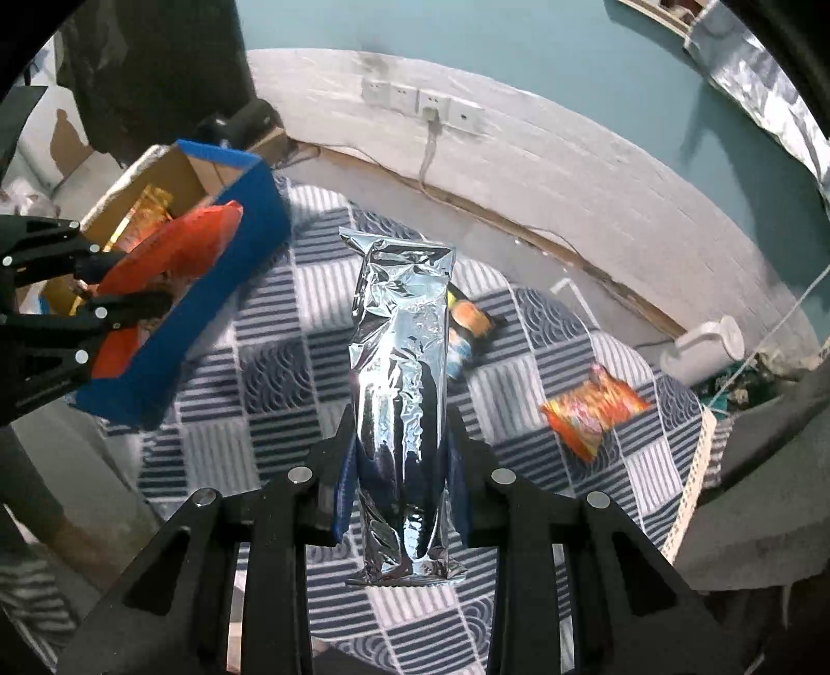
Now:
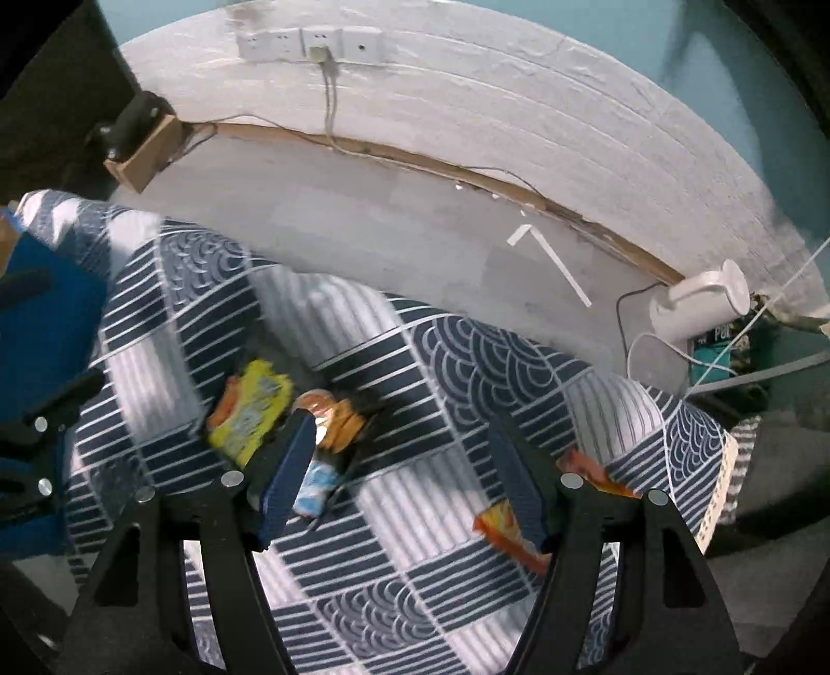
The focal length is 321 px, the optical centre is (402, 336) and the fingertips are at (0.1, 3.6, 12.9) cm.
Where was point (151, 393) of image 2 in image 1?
[330, 299]
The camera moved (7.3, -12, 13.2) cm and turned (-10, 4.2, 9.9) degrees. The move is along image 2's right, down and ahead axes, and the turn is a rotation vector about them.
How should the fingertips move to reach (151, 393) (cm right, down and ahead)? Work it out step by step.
Same point in image 1: (330, 299)
Lens distortion: too large to triangulate
Depth ≈ 17.6 cm
Right of the camera ≈ -18.0 cm
Down from the camera ≈ 4.1 cm
Offset = (right, down, depth) - fingertips = (-18.0, 4.1, 17.6) - (0.1, 3.6, 12.9) = (-18.1, 0.5, 4.7) cm
Between the fingers? no
